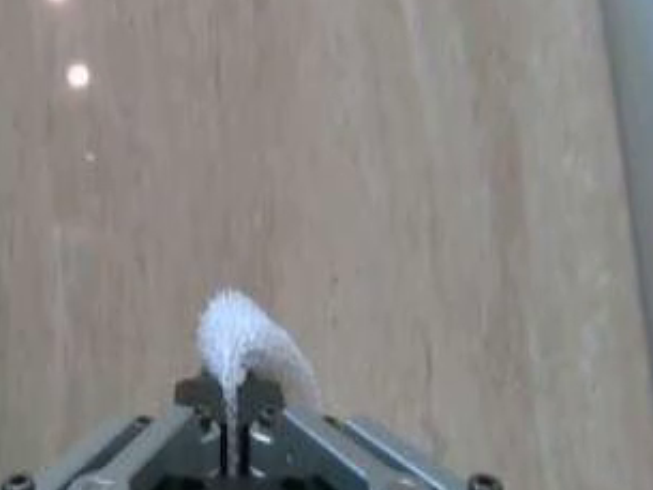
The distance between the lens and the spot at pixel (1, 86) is 371 millimeters.
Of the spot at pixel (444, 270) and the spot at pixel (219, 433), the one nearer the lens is the spot at pixel (219, 433).
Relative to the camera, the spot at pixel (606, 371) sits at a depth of 458 millimeters.
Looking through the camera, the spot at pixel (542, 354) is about 448 millimeters away.
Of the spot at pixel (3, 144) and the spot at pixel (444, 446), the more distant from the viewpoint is the spot at pixel (444, 446).
